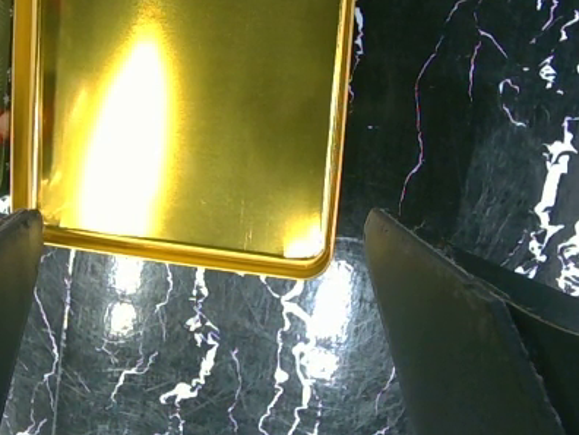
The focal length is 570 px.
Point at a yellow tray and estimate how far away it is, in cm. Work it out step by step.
Location: (183, 34)
Opposite edges: (14, 79), (346, 95)
Size in the image = √((346 - 14)² + (95 - 79)²) = 332 px
Actual size ≈ 17.2 cm
Distance from the camera = focal length · actual size / size in the image = 570 · 17.2 / 332 = 29.5 cm
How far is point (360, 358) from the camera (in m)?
0.291
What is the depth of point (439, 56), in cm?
26.5
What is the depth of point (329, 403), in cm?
29.8
